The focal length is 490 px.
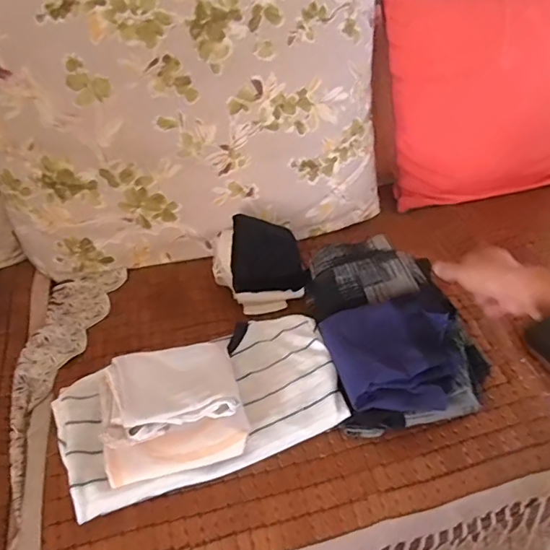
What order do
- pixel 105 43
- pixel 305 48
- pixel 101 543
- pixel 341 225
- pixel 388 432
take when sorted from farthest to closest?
1. pixel 341 225
2. pixel 305 48
3. pixel 105 43
4. pixel 388 432
5. pixel 101 543

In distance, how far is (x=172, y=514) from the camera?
1.825 ft

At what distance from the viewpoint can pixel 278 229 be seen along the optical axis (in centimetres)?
87.2

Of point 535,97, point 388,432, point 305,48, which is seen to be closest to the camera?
point 388,432

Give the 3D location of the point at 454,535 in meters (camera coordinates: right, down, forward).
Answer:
(0.231, 0.337, 0.627)

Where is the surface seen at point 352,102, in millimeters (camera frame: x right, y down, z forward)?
(142, -316, 892)

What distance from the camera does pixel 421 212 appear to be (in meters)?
1.017

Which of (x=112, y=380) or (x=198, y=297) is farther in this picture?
(x=198, y=297)

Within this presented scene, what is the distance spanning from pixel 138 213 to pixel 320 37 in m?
0.424

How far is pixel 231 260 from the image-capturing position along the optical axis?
80.6 centimetres

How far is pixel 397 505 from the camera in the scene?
0.575 m

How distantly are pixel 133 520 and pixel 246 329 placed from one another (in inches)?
11.14

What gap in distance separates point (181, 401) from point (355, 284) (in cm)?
30.6

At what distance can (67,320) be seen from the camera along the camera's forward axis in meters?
0.790

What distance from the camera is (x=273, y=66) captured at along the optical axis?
0.794 meters

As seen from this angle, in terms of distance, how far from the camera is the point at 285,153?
0.856 m

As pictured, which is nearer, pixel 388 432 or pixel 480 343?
pixel 388 432

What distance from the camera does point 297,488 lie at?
1.904 feet

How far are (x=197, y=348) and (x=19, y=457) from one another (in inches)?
10.82

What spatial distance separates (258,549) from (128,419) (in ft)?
0.682

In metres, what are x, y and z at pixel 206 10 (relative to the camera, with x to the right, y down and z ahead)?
(-0.104, -0.399, 0.733)

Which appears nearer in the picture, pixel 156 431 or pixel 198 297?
pixel 156 431

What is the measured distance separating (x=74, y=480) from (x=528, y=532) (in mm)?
600
